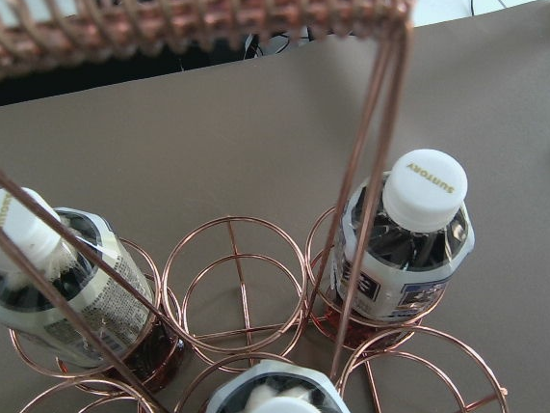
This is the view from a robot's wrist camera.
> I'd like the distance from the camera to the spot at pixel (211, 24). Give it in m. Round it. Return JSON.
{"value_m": 0.07}
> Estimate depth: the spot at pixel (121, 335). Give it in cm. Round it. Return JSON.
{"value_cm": 23}
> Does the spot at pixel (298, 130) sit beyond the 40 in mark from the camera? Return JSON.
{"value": false}
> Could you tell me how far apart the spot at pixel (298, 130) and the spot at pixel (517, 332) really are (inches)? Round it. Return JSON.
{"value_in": 11}
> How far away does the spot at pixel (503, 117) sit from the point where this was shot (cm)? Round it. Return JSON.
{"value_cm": 48}
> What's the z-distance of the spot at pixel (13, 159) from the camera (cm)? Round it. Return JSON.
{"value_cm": 46}
